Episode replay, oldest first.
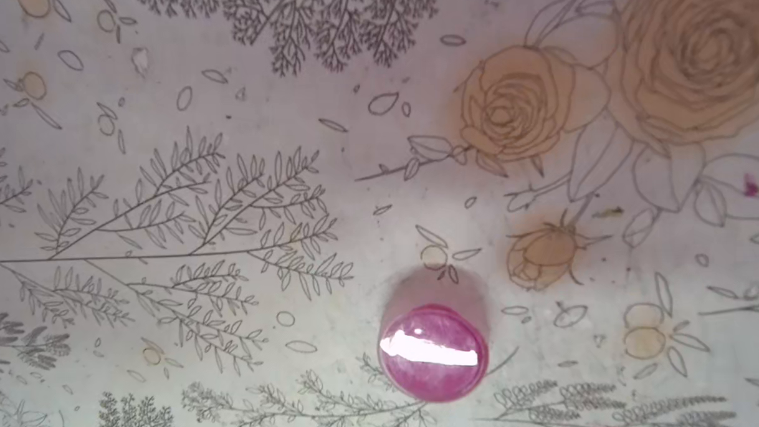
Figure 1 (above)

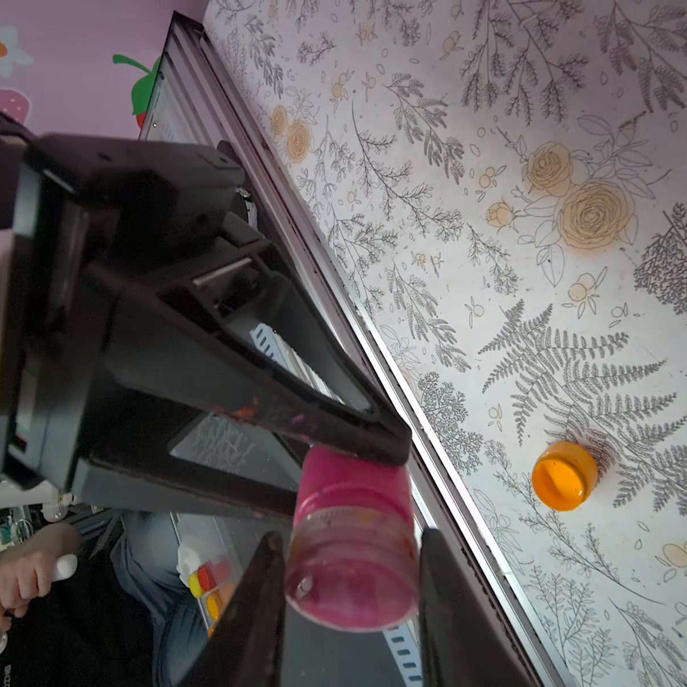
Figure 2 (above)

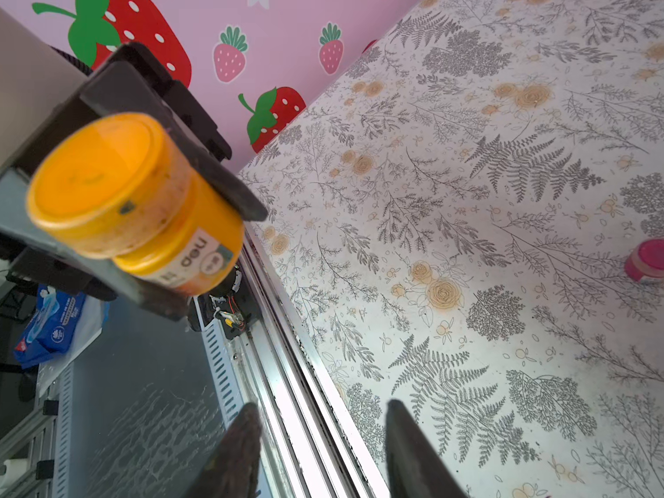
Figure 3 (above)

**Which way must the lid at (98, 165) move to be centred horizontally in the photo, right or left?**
Right

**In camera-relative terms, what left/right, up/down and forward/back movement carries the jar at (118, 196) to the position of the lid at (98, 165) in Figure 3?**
Left: 8mm; up: 7mm; forward: 6mm

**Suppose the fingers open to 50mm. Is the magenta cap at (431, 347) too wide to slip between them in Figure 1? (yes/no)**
No

